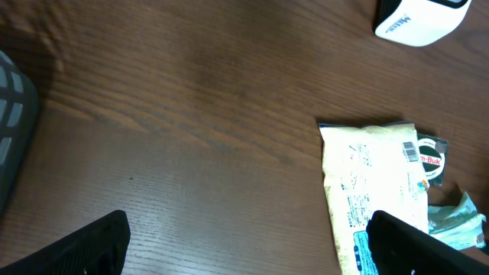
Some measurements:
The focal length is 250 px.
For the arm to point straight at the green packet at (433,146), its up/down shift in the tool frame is 8.4 cm down.
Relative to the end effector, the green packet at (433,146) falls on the right.
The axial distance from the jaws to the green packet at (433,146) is 22.4 cm.
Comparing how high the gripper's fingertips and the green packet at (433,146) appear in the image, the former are lower.
